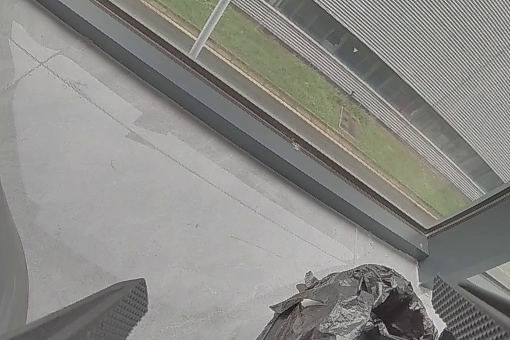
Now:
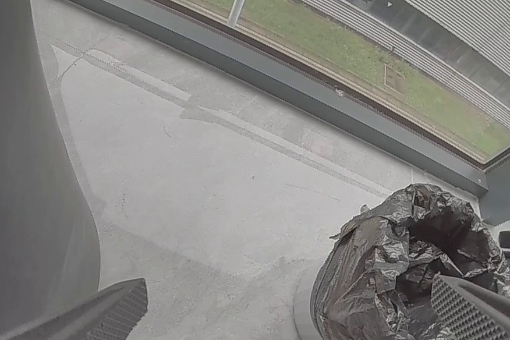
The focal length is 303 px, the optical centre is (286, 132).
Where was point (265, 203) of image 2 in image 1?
[205, 254]
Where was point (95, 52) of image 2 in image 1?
[51, 64]
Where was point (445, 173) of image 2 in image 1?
[389, 235]
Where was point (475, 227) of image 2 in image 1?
[412, 306]
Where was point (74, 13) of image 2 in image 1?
[39, 16]
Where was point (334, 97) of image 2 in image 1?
[290, 149]
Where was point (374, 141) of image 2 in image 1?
[324, 198]
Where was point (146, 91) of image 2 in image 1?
[98, 117]
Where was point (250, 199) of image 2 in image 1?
[191, 248]
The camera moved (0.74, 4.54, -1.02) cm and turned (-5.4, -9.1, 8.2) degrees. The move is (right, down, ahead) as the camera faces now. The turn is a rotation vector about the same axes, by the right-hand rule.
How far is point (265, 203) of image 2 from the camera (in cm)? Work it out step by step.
Match in image 1: (205, 254)
Lens distortion: too large to triangulate
Depth: about 51.6 cm
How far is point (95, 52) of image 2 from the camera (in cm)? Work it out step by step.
Match in image 1: (51, 64)
Lens distortion: too large to triangulate
Depth: about 54.4 cm
